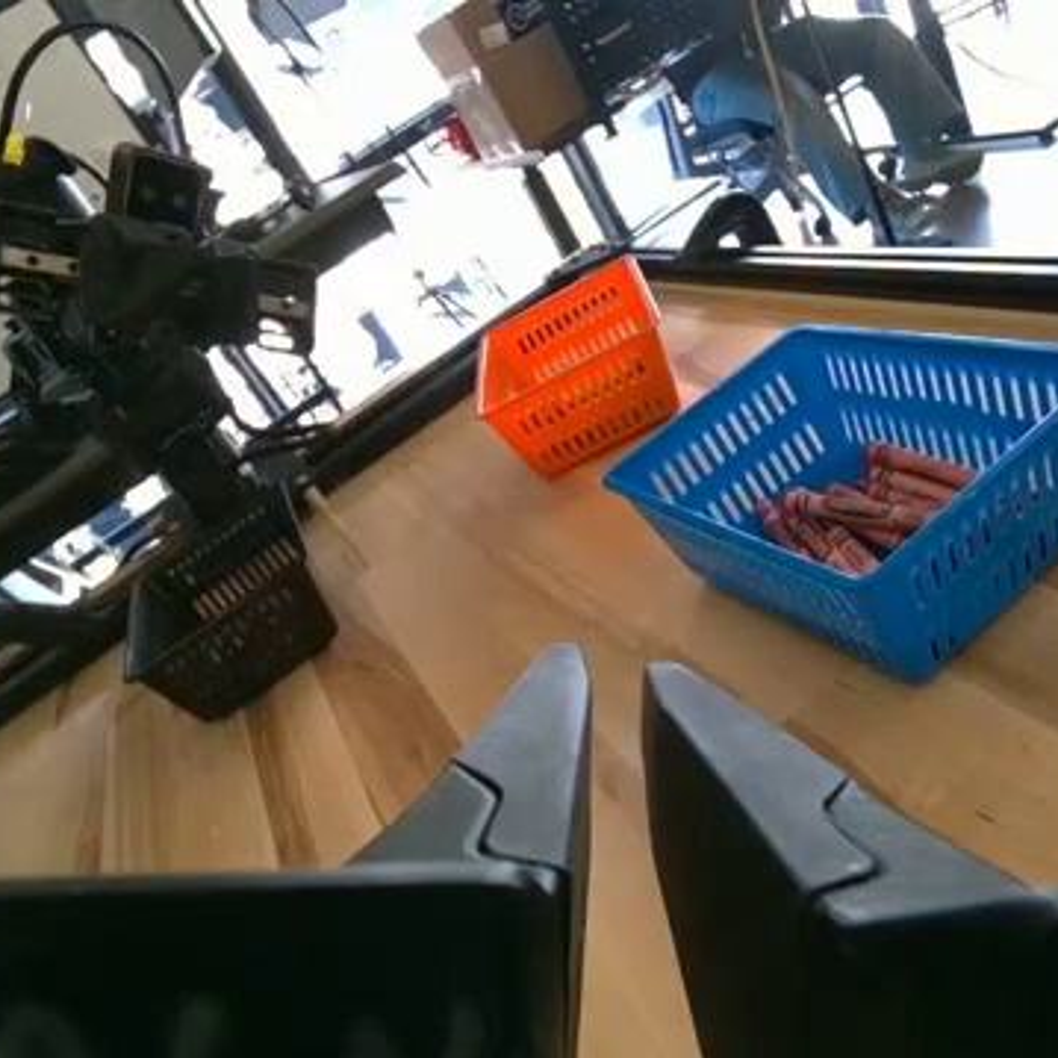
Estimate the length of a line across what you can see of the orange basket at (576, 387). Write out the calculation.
Real size: about 10.3 cm
Edge pixels: (485, 417), (659, 330)
Size in the image = sqrt((659 - 485)^2 + (417 - 330)^2) = 195 px
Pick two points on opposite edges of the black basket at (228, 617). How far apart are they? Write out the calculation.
Real size: about 10.3 cm
Edge pixels: (139, 680), (306, 557)
Size in the image = sqrt((306 - 139)^2 + (680 - 557)^2) = 207 px
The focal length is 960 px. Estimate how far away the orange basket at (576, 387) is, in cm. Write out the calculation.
Depth = focal length * real size / size in the image = 960 * 10.3 / 195 = 50.7 cm
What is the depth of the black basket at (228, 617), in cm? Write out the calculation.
Depth = focal length * real size / size in the image = 960 * 10.3 / 207 = 47.8 cm
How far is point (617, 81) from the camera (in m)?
2.302
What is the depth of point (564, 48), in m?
2.241
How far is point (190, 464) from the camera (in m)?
0.648
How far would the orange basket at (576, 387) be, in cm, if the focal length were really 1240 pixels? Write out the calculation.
Depth = focal length * real size / size in the image = 1240 * 10.3 / 195 = 65.5 cm
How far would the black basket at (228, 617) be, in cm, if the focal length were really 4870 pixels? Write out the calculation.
Depth = focal length * real size / size in the image = 4870 * 10.3 / 207 = 242.3 cm
